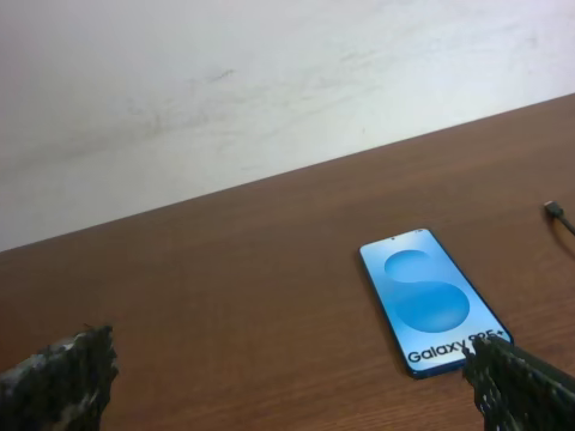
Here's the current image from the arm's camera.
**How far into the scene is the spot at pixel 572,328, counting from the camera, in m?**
0.265

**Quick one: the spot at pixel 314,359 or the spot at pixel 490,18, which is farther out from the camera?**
spot at pixel 490,18

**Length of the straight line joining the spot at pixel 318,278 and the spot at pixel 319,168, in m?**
0.265

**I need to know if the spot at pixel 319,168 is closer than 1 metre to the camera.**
Yes

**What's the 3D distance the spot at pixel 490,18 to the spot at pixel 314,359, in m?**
0.532

